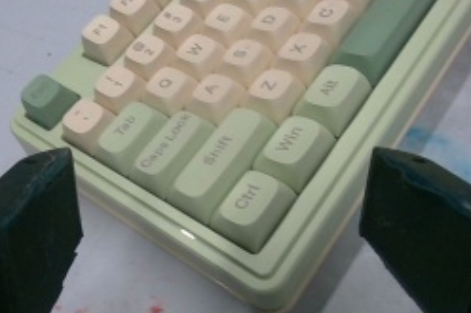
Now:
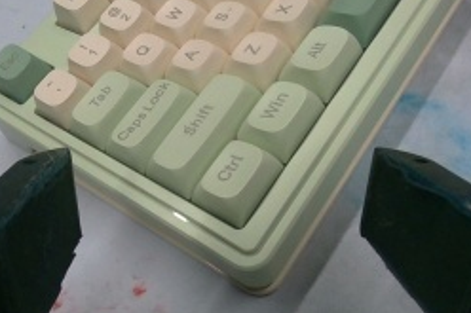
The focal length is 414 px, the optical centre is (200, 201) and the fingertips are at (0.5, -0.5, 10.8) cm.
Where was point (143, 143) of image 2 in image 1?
[165, 171]
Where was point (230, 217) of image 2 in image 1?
[246, 242]
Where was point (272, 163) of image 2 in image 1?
[286, 193]
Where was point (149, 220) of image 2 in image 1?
[169, 244]
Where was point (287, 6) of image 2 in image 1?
[301, 46]
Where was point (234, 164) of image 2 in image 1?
[251, 192]
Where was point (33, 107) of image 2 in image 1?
[60, 133]
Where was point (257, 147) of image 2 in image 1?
[272, 177]
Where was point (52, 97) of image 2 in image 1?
[78, 125]
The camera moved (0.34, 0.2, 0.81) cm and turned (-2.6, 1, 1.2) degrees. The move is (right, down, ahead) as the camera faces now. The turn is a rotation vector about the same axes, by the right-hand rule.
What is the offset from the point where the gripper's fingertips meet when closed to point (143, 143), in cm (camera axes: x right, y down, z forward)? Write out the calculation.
Same point in image 1: (165, 171)
Lens distortion: small
Corrected for the turn = (165, 171) rotated by (2.6, -1, -1.2) degrees = (157, 153)
Parallax in x = 157 - 143 = 14 px
Pixels from centre = 157 - 200 = -43 px
Depth = (focal length * move right - pixels from centre * move ahead) / parallax = (414 * 0.34 - (-43) * 0.81) / 14 = (140.76 - (-34.83)) / 14 = 175.59 / 14 = 12.5 cm
Right of the camera = (x - centre x) * depth / focal length = (143 - 200) * 12.5 / 414 = -1.7 cm
Down from the camera = (y - centre y) * depth / focal length = (143 - 201) * 12.5 / 414 = -1.8 cm
Offset = (right, down, depth) - fingertips = (-1.7, -1.8, 12.5) - (0.5, -0.5, 10.8) = (-2.2, -1.3, 1.7) cm
If I closed now, would that point be between the fingertips? no
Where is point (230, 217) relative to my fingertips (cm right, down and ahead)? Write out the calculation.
Same point in image 1: (246, 242)
Lens distortion: small
Corrected for the turn = (246, 242) rotated by (2.6, -1, -1.2) degrees = (239, 222)
Parallax in x = 239 - 230 = 9 px, too small to triangulate
Depth ~ 11.4 cm
Right of the camera = (x - centre x) * depth / focal length = (230 - 200) * 11.4 / 414 = 0.8 cm
Down from the camera = (y - centre y) * depth / focal length = (217 - 201) * 11.4 / 414 = 0.4 cm
Offset = (right, down, depth) - fingertips = (0.8, 0.4, 11.4) - (0.5, -0.5, 10.8) = (0.3, 0.9, 0.6) cm
If I closed now, would that point be between the fingertips? maybe
